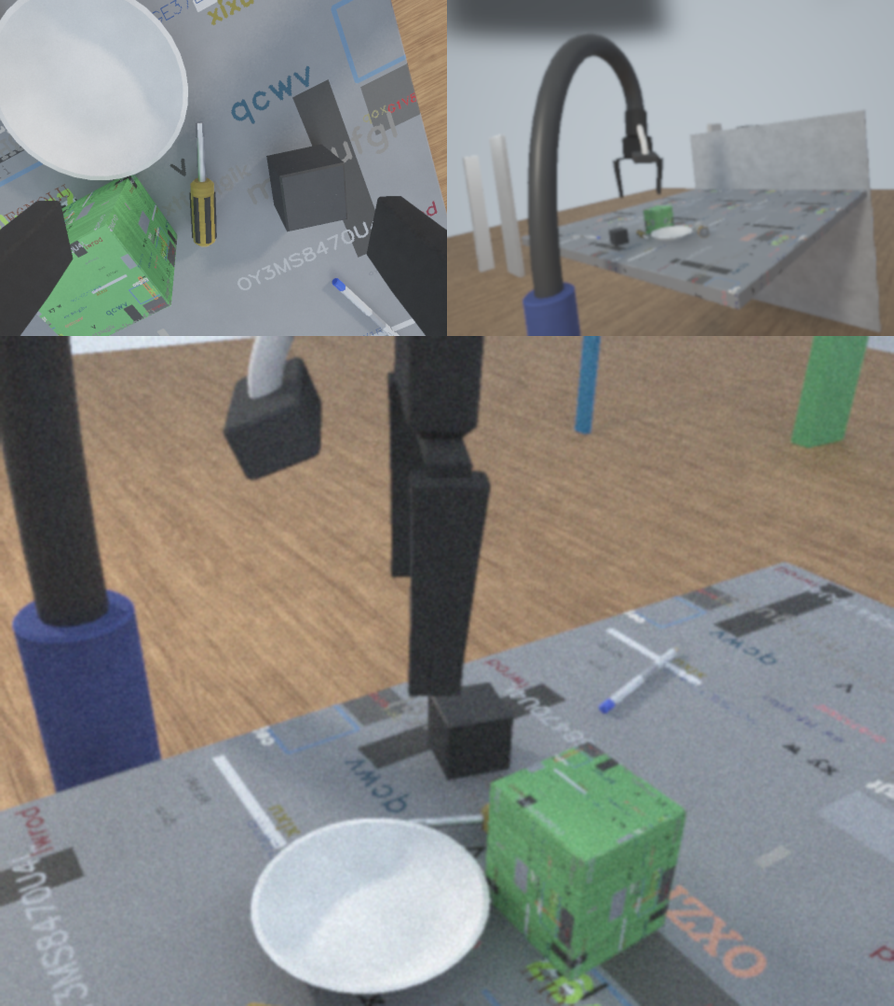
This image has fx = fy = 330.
Query: Tell me if the pencil near <363, 307> is farther away than the bowl near <88, 85>. True or false?
Result: true
Query: Tell me if the box near <113, 262> is farther away than the screwdriver near <202, 197>. True or false?
Result: false
Query: Tell me if the spot at <309, 241> is farther away than the cube near <307, 187>. True or false?
Result: true
Query: Tell me if the spot at <379, 334> is farther away than the spot at <309, 218>. True or false?
Result: true
Query: Which of the spot at <319, 133> and the spot at <126, 215> is at the greater distance from the camera? Answer in a sentence.
Result: Between the spot at <319, 133> and the spot at <126, 215>, the object deeper in the scene is the spot at <319, 133>.
Query: What's the range from the camera to the spot at <277, 54>? Answer in a sentence.
Result: Measured from the camera, the spot at <277, 54> is 21.8 cm away.
Query: Tell me if the spot at <276, 173> is nearer to the camera than 9 cm. True or false?
Result: false
Query: Could you work out the distance between the pencil near <363, 307> and the screwdriver near <202, 197>? Answer in a sentence.
Result: Going straight from the pencil near <363, 307> to the screwdriver near <202, 197> covers 18.8 cm.
